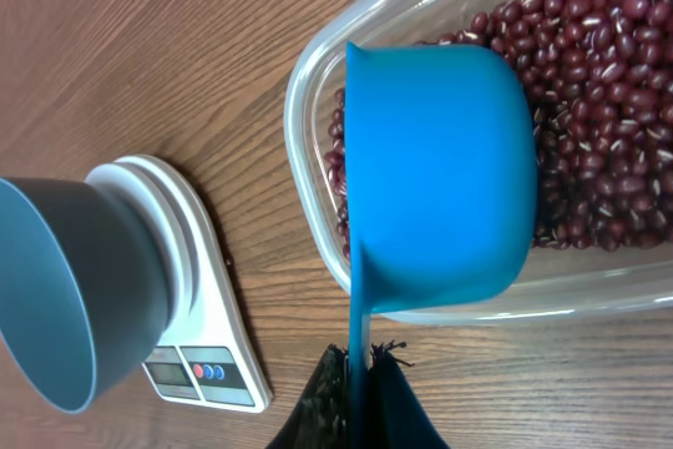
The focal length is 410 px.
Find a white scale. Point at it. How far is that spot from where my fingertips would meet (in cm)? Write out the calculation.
Where the fingertips would meet: at (368, 371), depth ≈ 9.5 cm
White scale: at (202, 367), depth ≈ 33.1 cm
Ahead = object depth − fingertip depth = 33.1 − 9.5 = 23.6 cm
Right of the fingertips ≈ -13.7 cm
Down from the fingertips ≈ 8.4 cm
Total distance = √(ahead² + right² + down²) = √(23.6² + (-13.7)² + 8.4²) = 28.6 cm
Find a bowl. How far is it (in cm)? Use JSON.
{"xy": [69, 263], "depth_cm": 22.3}
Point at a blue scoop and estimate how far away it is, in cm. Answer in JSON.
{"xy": [440, 156], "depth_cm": 10.2}
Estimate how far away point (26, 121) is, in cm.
44.4
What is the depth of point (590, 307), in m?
0.123
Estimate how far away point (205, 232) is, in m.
0.294
